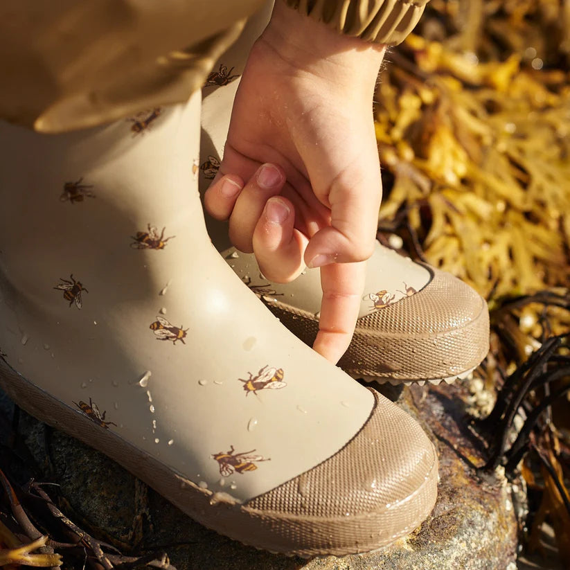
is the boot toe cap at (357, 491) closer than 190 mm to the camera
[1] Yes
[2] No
2
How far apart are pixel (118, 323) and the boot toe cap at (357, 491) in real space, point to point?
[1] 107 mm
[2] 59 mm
1
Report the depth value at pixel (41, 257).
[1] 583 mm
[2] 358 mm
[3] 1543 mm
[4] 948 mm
2
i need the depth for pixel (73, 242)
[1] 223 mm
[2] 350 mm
2
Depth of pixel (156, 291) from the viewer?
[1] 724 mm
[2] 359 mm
2
